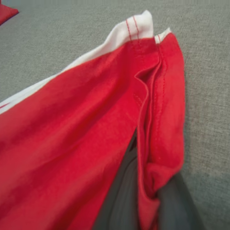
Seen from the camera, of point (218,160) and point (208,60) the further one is point (208,60).
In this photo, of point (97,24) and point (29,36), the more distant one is point (29,36).
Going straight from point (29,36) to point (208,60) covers 23.4 cm.
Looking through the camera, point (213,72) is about 10.2 cm away.
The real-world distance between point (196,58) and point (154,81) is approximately 4.2 cm.
